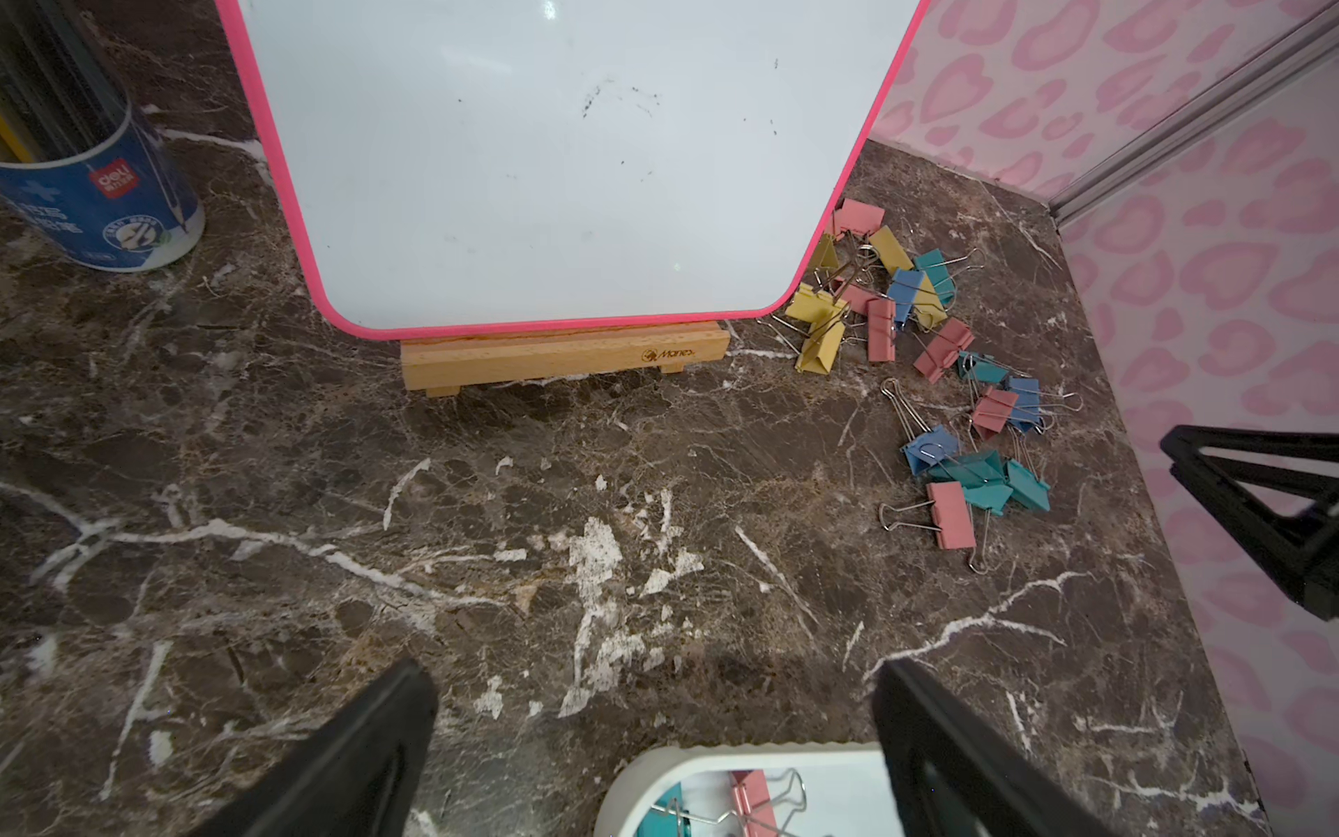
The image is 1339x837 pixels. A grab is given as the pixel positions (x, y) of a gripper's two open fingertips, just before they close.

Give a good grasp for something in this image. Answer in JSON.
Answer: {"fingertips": [[929, 309], [946, 391]]}

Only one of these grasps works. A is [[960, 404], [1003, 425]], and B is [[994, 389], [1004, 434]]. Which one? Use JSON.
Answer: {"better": "B", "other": "finger_hits_object"}

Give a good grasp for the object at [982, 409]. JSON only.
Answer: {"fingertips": [[970, 386], [993, 444]]}

